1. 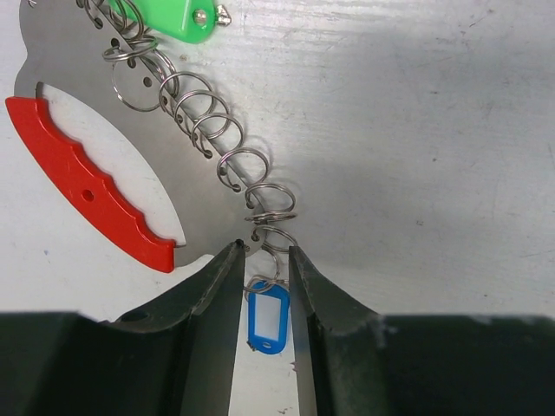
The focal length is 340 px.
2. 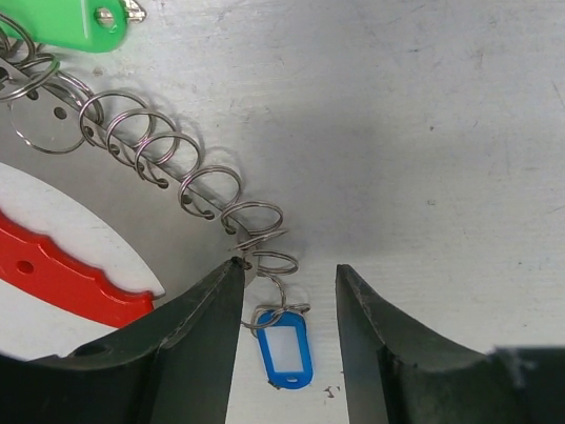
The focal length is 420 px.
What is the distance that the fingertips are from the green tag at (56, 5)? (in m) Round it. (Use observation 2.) approx. 0.11 m
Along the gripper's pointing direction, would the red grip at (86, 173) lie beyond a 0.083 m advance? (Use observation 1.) no
